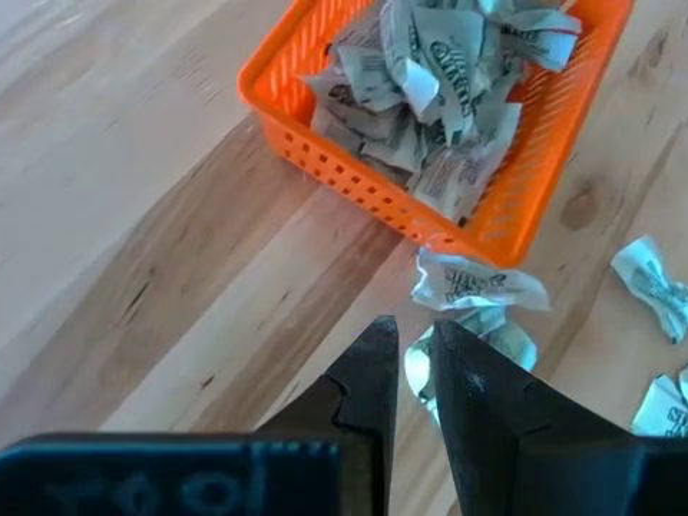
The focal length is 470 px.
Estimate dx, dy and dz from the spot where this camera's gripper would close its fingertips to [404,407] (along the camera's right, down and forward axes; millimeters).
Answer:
(8, 43, 85)

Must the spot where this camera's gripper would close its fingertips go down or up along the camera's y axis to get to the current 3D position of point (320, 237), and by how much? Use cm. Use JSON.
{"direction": "up", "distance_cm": 2.9}

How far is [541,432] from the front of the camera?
57 mm

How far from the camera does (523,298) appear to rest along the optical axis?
199 millimetres

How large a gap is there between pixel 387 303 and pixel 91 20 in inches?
6.66

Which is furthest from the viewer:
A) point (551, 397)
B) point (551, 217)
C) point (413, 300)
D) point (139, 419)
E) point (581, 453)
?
point (551, 217)

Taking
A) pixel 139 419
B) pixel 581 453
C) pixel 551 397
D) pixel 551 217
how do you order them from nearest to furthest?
pixel 581 453 < pixel 551 397 < pixel 139 419 < pixel 551 217

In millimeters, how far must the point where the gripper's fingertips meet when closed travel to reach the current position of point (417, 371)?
86

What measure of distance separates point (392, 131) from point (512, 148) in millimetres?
54

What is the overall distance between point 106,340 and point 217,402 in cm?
4.6

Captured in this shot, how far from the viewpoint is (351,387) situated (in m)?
0.071

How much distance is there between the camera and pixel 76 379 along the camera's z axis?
0.563 feet

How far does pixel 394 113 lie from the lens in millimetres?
186

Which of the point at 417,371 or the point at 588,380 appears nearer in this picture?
the point at 417,371

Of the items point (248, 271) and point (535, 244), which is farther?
point (535, 244)

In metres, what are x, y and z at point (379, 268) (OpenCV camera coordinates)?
(0.016, 0.005, 0.203)

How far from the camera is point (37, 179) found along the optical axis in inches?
7.16

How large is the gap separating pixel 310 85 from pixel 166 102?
6.1 centimetres

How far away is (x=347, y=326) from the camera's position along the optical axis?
19.5 cm

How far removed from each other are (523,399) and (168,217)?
0.160 metres

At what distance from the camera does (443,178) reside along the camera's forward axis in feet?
0.639

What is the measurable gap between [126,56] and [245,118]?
2.09 inches

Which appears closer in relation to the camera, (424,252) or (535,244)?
(424,252)

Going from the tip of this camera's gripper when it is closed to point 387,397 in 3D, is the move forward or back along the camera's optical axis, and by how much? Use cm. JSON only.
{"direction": "back", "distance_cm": 3.6}

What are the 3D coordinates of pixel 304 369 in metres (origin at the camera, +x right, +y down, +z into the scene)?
(-0.015, 0.045, 0.188)

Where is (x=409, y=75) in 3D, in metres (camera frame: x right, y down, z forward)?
(0.025, -0.068, 0.172)

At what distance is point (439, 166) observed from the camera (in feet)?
0.634
